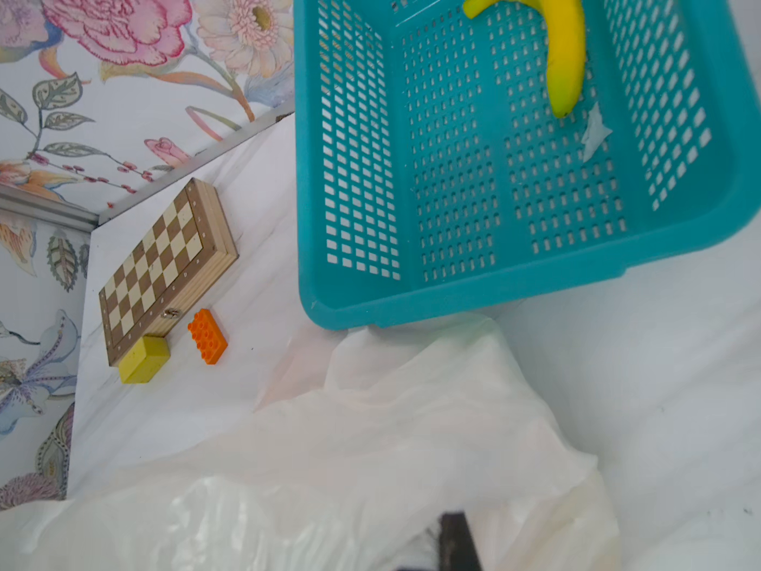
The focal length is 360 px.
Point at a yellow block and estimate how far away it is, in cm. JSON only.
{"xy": [146, 358], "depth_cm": 46.7}
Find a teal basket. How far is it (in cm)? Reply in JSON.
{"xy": [457, 211], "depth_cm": 32.8}
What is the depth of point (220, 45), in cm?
42.0
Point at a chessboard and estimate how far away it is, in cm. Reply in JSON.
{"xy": [186, 251], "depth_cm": 45.5}
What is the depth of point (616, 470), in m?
0.246
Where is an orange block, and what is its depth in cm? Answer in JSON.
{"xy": [207, 337], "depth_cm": 44.1}
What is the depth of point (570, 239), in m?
0.280
